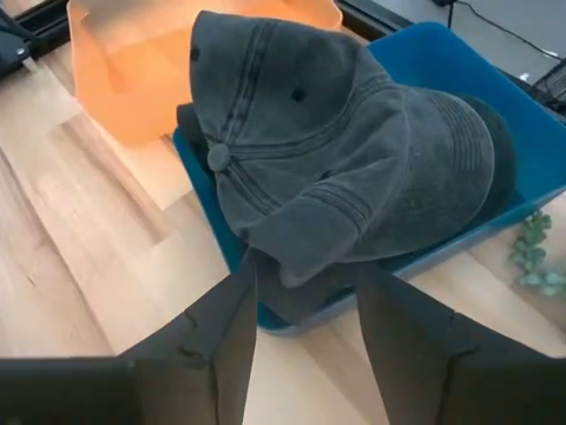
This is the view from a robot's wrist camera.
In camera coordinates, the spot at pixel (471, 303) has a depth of 28 centimeters.
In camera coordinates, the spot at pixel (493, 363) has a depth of 6 centimeters.
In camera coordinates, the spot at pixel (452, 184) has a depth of 25 centimeters.
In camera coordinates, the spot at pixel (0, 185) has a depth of 38 centimeters.
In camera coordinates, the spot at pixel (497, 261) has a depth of 30 centimeters.
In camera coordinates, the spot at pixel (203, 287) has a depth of 31 centimeters.
